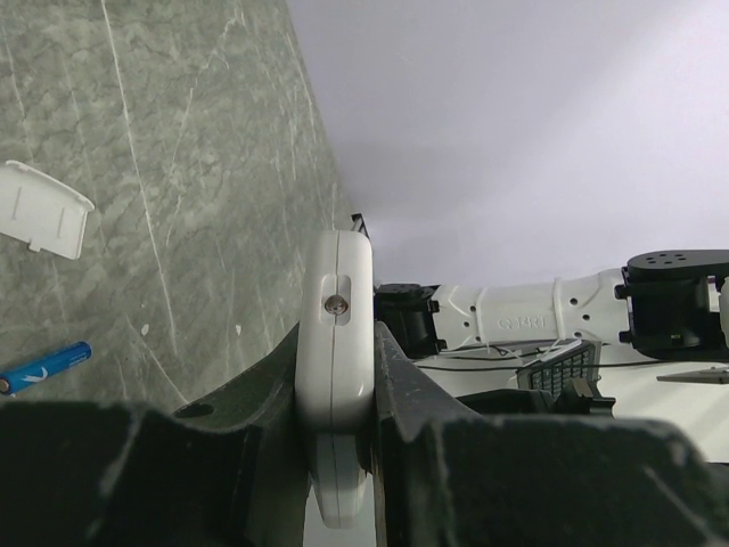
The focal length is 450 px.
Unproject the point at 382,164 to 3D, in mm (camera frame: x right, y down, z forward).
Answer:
(33, -192, 768)

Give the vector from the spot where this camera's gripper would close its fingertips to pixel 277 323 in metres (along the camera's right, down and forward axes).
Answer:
(-0.085, 0.032, 0.323)

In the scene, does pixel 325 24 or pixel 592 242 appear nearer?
pixel 325 24

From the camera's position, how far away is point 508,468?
0.106 ft

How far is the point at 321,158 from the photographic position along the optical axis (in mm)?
674

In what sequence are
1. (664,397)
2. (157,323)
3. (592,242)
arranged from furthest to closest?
(664,397) > (592,242) > (157,323)

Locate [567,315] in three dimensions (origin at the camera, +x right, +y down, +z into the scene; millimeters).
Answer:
(204, 38, 442)

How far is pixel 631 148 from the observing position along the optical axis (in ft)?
2.349

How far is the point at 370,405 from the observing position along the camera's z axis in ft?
0.302

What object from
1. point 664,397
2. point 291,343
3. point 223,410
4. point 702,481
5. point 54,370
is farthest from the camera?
point 664,397

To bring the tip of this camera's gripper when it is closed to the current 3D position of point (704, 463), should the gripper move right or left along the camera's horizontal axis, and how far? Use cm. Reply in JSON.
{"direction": "right", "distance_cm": 3.2}

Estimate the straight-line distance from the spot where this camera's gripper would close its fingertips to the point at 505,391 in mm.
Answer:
91

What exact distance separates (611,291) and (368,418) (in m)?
0.403

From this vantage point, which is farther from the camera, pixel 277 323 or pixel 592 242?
pixel 592 242

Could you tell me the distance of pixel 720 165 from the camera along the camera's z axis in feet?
2.355

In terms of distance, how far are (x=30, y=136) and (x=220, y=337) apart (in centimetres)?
18.7

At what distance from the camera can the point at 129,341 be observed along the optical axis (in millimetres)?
270

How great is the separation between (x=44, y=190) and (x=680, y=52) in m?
0.803

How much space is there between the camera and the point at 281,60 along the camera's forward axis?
1.923 ft

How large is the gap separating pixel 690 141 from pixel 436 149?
402 millimetres

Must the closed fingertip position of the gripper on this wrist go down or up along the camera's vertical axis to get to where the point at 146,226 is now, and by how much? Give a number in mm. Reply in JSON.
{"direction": "up", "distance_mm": 52}

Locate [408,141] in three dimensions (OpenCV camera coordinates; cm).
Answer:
(7.6, -22.5, 74.4)

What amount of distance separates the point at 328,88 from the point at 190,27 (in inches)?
13.70

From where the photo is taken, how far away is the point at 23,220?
21.8 cm

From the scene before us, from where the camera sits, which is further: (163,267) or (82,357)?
(163,267)

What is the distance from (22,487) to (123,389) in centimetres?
26.2

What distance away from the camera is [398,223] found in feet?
2.698
